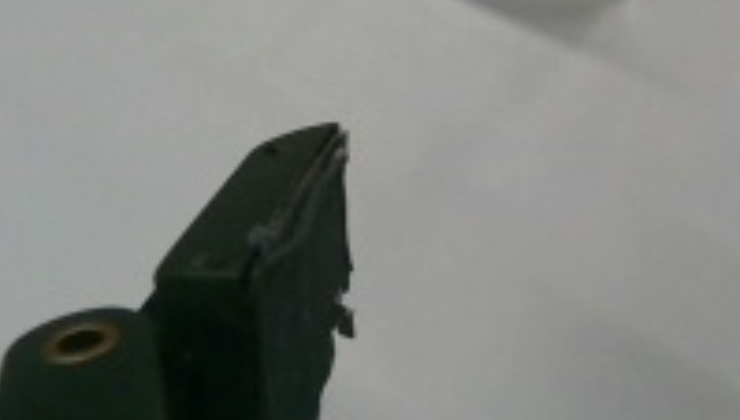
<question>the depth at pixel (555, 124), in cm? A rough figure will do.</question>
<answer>~17 cm</answer>
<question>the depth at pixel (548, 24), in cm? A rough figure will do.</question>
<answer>~19 cm</answer>
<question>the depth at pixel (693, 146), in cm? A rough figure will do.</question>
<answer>~16 cm</answer>
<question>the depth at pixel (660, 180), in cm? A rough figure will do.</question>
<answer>~16 cm</answer>
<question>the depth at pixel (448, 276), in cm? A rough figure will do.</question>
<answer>~16 cm</answer>
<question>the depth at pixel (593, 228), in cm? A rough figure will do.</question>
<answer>~16 cm</answer>
